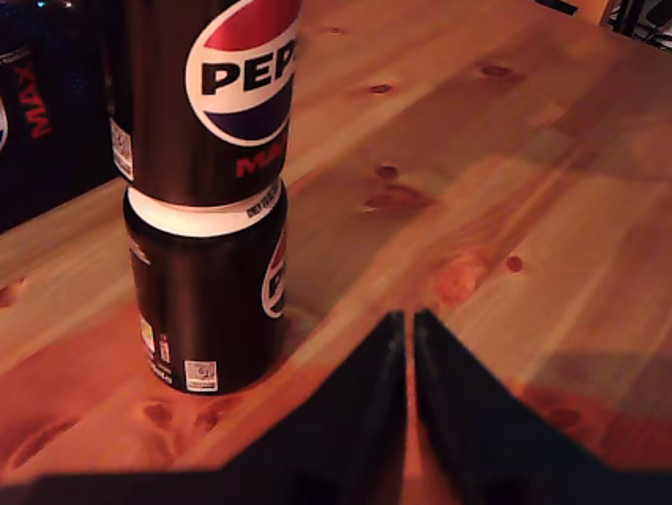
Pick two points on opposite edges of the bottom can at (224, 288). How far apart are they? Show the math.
Actual size ≈ 5.9 cm
Edges: (138, 293), (283, 285)
Apparent size = √((283 - 138)² + (293 - 285)²) = 145 px
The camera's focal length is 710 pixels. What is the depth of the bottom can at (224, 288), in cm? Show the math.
Distance = focal length · actual size / apparent size = 710 · 5.9 / 145 = 28.9 cm
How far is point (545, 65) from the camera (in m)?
0.62
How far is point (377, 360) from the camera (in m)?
0.11
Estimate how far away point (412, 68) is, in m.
0.59
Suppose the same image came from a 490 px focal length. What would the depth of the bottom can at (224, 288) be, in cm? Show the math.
Distance = focal length · actual size / apparent size = 490 · 5.9 / 145 = 19.9 cm
